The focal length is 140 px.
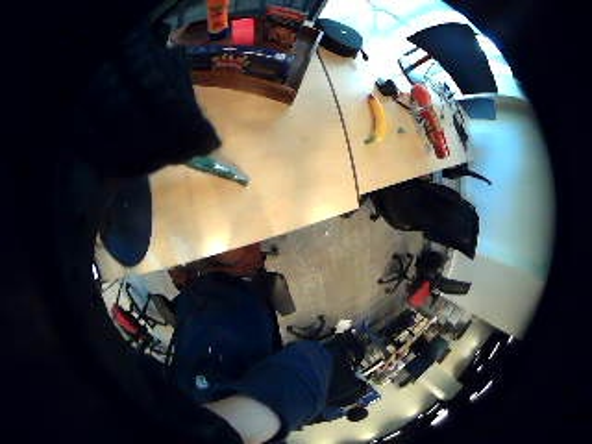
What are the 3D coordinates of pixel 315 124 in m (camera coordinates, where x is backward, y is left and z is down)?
(-0.311, -0.039, -0.183)

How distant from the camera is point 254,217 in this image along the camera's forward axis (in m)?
0.284

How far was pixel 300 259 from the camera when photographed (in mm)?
1238

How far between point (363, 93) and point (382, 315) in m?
2.932

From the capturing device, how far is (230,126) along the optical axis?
259mm

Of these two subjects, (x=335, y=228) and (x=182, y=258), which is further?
(x=335, y=228)

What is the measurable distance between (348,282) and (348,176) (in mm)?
1549

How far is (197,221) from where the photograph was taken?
0.804 ft

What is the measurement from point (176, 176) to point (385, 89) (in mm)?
625

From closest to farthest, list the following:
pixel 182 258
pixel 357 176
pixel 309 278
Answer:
pixel 182 258
pixel 357 176
pixel 309 278

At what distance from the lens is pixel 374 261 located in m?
1.572

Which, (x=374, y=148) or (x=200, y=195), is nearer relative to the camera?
(x=200, y=195)

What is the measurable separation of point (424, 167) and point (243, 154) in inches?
23.93

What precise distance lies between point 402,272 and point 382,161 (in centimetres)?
202.4

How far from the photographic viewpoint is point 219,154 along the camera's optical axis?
254 mm

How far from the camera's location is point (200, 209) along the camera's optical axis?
9.72 inches

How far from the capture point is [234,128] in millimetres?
262

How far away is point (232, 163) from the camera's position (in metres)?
0.265

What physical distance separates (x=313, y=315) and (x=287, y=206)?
162.7cm

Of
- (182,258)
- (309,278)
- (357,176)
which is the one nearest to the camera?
(182,258)

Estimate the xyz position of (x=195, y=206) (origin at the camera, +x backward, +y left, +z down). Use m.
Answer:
(-0.242, 0.204, 0.008)

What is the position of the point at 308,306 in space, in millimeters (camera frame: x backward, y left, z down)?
(-1293, -96, 1096)
